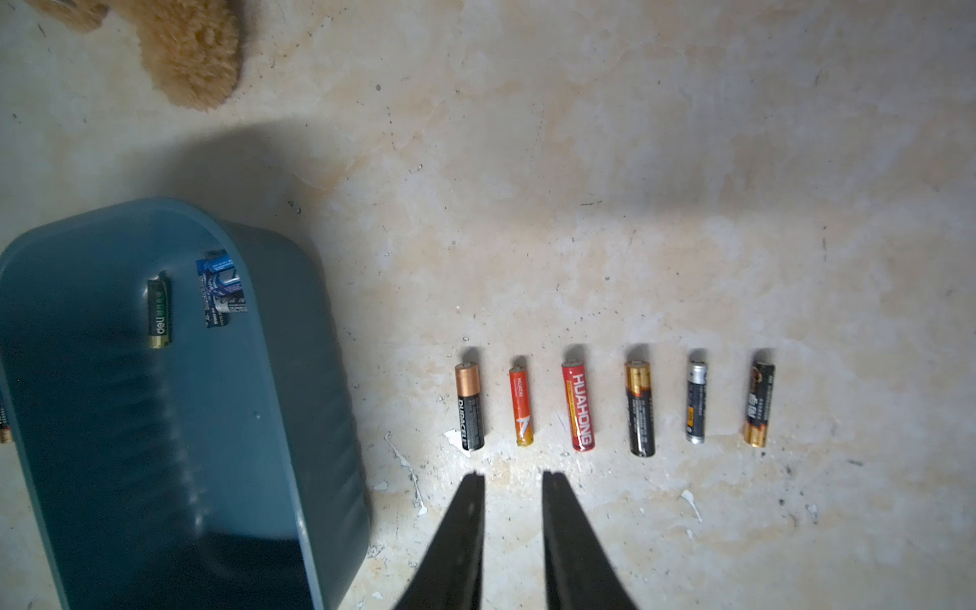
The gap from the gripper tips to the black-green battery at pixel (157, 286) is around 0.276 m.
